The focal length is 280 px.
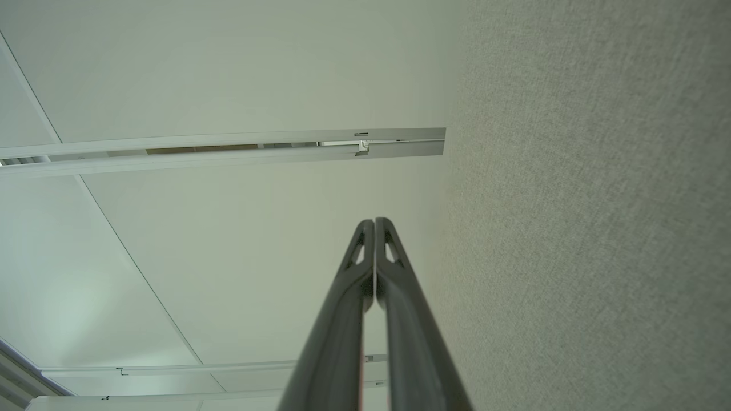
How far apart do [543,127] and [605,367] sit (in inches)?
5.89

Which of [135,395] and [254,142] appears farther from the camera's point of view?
[135,395]

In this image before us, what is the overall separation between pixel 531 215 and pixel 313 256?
801mm

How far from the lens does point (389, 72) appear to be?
0.642 m

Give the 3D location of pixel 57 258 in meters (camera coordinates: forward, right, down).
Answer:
(0.887, -1.018, 0.176)

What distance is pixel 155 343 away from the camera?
45.14 inches

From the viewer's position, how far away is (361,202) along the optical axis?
2.723 ft

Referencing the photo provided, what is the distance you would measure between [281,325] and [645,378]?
1.169 m

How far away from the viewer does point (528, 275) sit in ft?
0.696

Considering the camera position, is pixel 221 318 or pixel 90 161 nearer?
pixel 90 161

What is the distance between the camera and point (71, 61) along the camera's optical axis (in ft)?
1.961

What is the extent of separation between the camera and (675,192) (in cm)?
11.4

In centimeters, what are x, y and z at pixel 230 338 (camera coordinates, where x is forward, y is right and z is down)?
(115.8, -55.7, 55.5)

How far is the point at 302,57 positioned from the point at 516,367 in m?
0.658

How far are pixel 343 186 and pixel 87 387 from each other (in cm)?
171.8

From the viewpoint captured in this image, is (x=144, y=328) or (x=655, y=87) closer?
(x=655, y=87)

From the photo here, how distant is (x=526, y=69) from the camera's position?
8.22 inches

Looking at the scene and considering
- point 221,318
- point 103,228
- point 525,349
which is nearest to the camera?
point 525,349

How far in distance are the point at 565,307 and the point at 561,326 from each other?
0.050ft

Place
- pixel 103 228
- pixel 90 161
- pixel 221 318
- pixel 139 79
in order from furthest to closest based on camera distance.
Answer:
pixel 221 318 → pixel 103 228 → pixel 90 161 → pixel 139 79

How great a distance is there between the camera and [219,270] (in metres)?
0.950

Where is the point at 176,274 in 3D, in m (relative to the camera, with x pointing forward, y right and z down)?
(0.952, -0.642, 0.237)

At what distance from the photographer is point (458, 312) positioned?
0.357 meters
